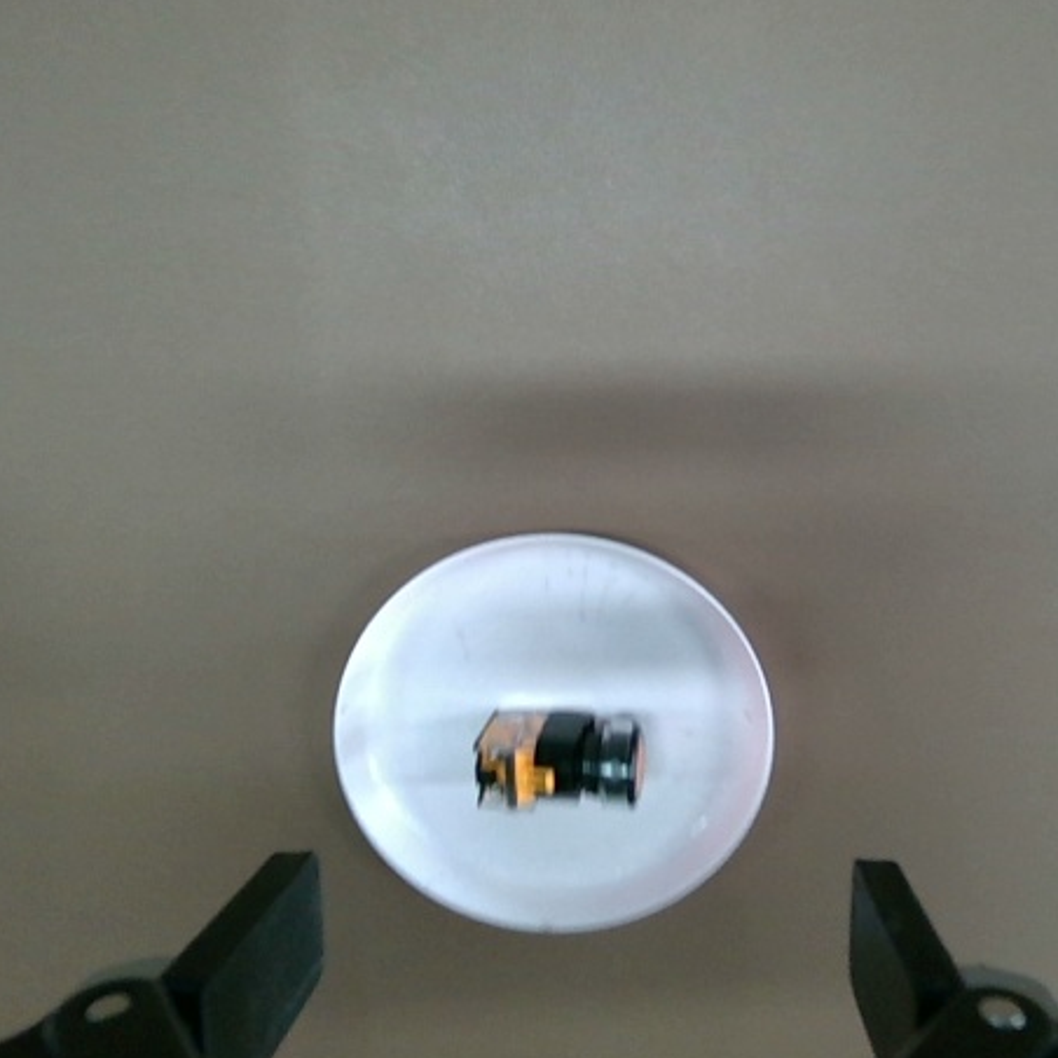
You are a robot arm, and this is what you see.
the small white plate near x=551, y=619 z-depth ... 15.2 in.
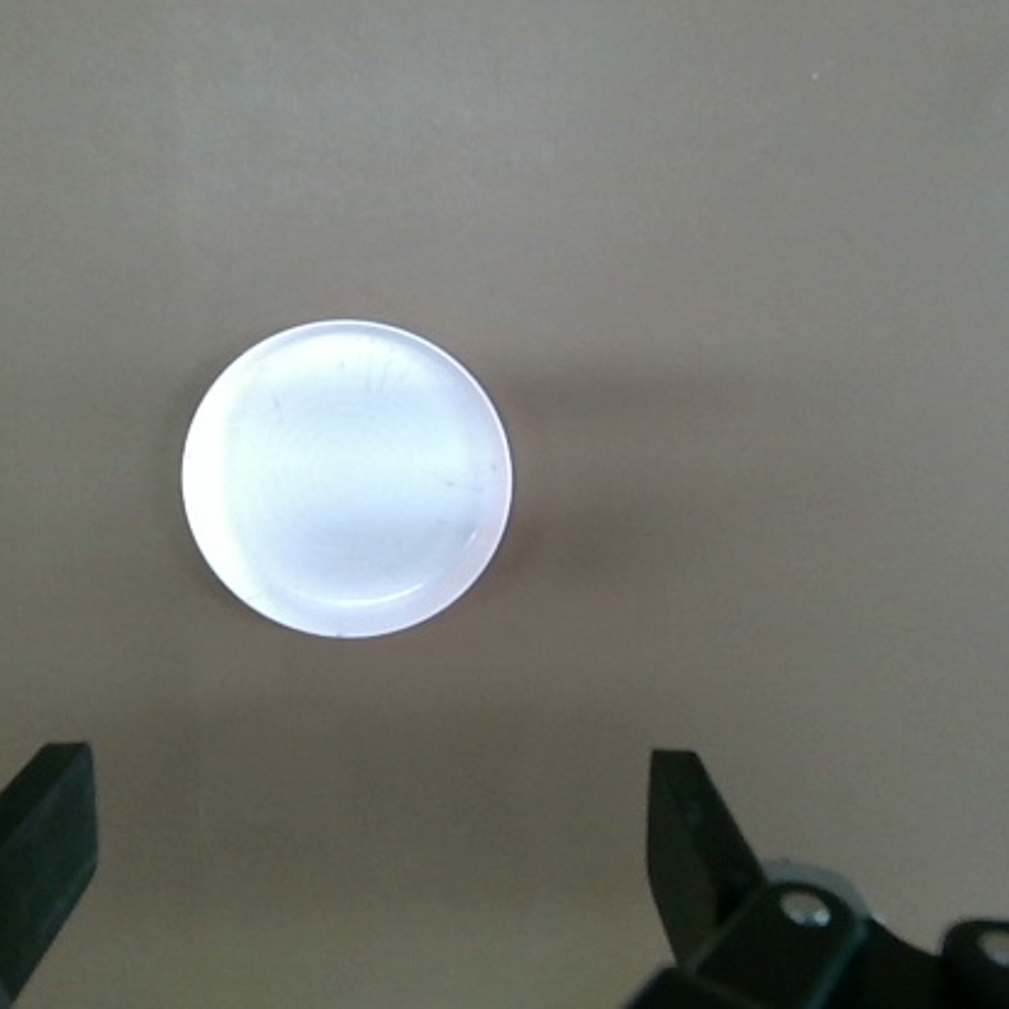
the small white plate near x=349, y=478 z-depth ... 21.5 in.
